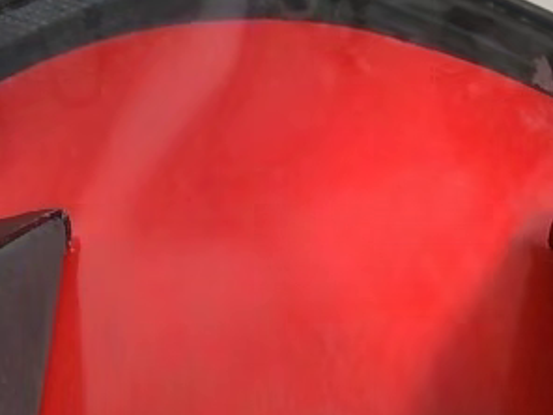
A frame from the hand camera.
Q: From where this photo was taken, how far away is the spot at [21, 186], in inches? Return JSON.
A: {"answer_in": 4.2}
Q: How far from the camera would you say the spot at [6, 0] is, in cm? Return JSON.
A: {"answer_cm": 11.1}
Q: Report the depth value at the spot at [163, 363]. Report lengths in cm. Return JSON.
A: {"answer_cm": 9.8}
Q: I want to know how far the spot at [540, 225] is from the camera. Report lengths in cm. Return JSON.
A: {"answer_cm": 10.9}
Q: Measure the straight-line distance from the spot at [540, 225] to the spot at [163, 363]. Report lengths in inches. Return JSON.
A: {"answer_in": 2.3}
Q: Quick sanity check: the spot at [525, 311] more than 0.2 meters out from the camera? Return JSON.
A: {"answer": false}
